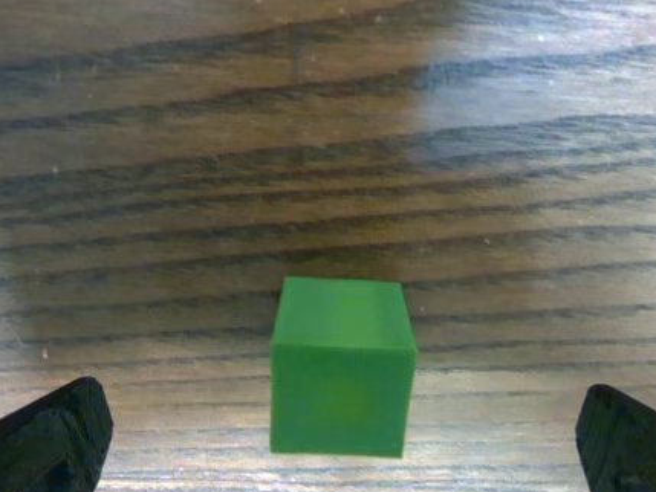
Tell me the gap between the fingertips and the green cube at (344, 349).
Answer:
1.9 cm.
